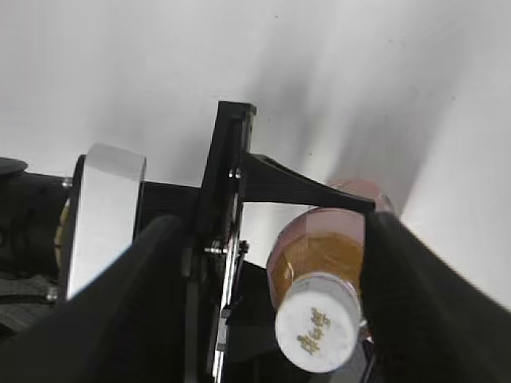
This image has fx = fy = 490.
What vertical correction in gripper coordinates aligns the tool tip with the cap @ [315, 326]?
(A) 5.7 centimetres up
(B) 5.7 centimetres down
(B) 5.7 centimetres down
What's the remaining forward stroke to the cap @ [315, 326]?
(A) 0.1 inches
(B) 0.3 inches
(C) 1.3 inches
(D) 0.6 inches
(C) 1.3 inches
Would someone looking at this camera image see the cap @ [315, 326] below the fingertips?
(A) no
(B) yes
(B) yes
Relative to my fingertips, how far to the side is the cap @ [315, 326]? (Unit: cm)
1.5 centimetres to the right
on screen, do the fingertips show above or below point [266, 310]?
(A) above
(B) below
(A) above
